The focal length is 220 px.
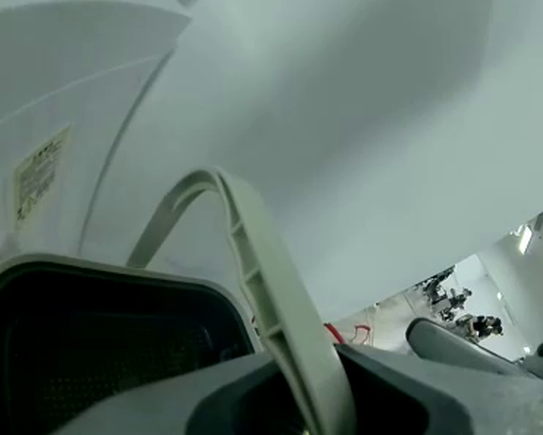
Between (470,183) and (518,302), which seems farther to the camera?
(518,302)

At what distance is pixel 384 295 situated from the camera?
76.4 centimetres

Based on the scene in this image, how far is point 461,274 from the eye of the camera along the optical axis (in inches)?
139.83

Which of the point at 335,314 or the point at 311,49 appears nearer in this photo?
the point at 311,49

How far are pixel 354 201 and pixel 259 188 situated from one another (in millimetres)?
180

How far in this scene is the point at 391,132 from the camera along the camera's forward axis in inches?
11.64

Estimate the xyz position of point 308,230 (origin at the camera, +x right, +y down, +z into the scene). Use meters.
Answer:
(0.075, 0.027, 0.452)

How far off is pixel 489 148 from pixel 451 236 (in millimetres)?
302

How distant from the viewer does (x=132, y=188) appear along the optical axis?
35.2 centimetres

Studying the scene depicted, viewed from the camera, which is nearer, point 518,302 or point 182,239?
point 182,239

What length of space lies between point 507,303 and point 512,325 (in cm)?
58.8

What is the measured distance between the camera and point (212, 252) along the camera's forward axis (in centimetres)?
49.0

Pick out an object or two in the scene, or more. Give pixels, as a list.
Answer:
- handle (272,298)
- container (82,356)

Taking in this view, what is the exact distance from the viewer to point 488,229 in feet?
1.621

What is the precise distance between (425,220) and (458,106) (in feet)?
0.929

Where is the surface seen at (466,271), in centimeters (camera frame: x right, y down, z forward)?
(418.9, 115.4, 354.2)

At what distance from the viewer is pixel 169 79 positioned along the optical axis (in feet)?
0.800

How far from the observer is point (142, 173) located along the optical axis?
33.5 cm
